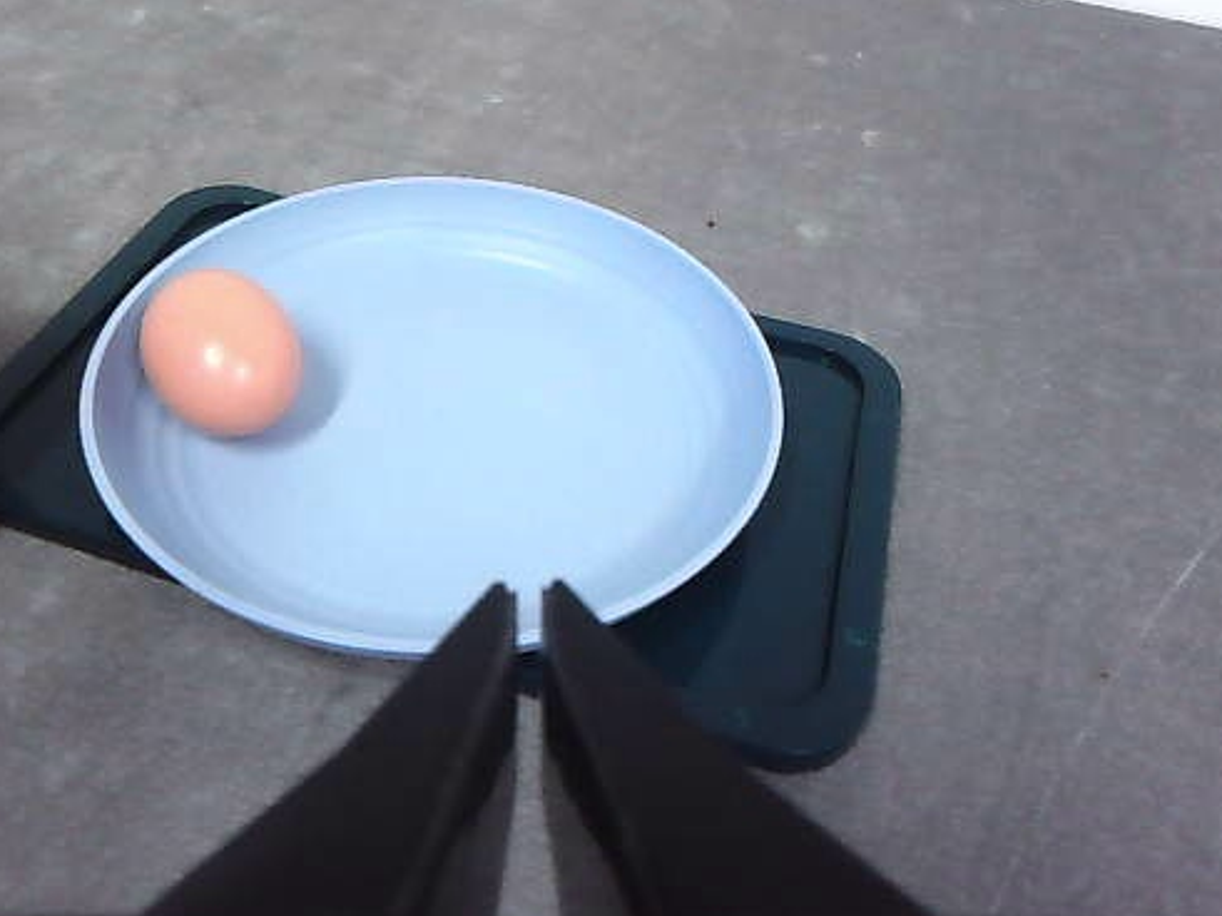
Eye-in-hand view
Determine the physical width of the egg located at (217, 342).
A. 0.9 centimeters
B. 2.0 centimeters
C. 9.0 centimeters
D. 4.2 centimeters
D. 4.2 centimeters

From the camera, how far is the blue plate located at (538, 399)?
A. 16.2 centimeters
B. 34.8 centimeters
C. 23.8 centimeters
B. 34.8 centimeters

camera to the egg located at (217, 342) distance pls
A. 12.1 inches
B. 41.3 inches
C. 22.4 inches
A. 12.1 inches

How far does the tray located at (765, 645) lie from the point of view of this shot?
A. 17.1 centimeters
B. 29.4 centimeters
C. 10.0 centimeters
B. 29.4 centimeters

